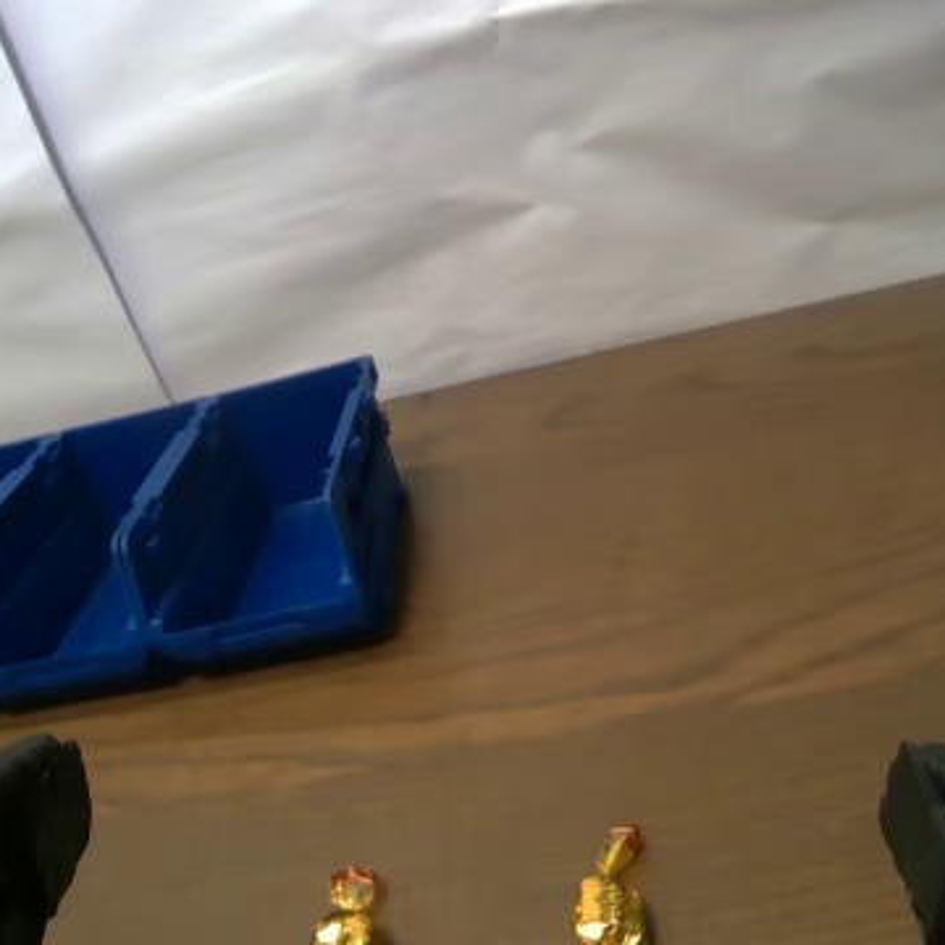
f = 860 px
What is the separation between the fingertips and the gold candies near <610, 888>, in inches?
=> 7.0 inches.
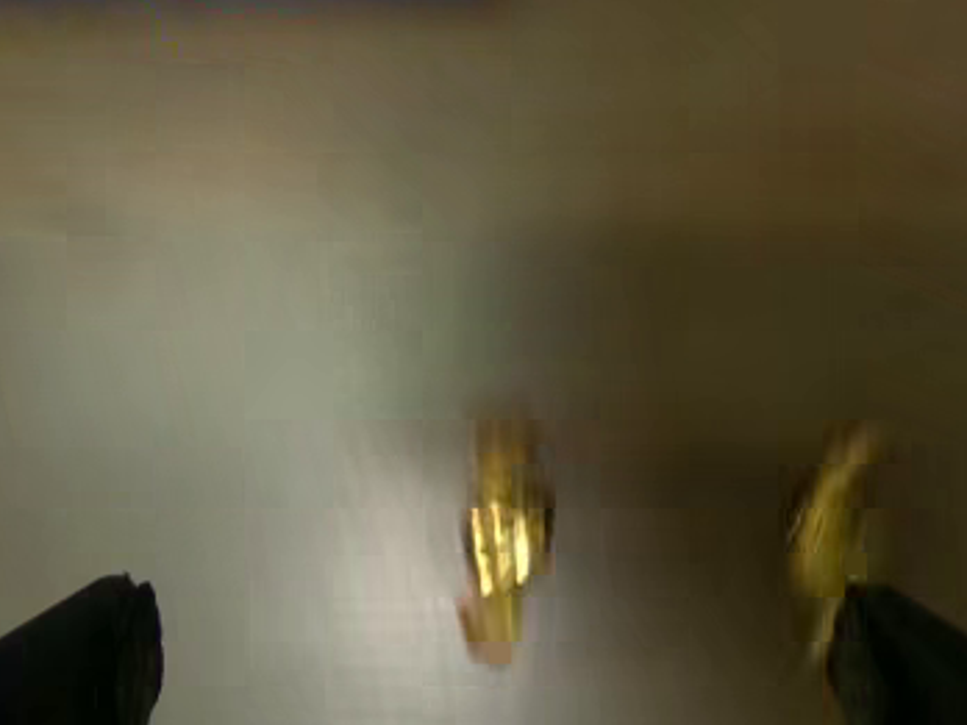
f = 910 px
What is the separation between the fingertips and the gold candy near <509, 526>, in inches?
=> 5.3 inches.
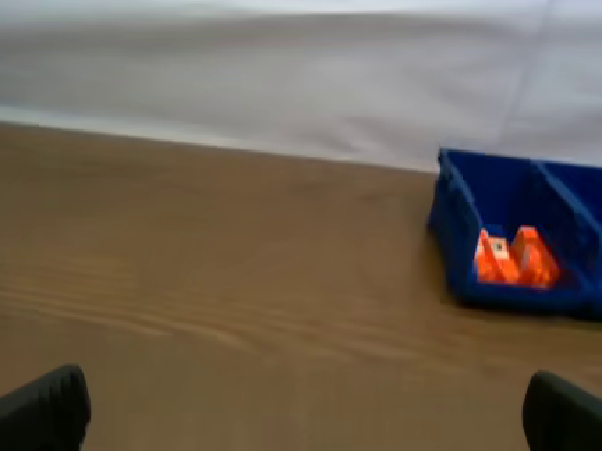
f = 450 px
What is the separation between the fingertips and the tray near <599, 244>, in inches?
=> 13.1 inches.
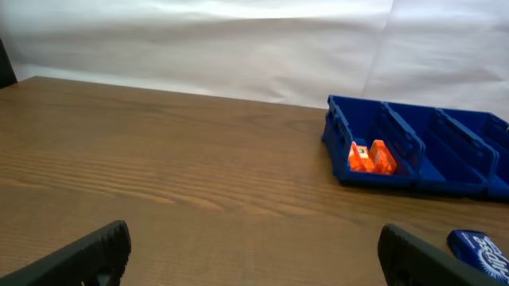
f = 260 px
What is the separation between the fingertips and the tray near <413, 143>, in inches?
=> 13.4 inches.
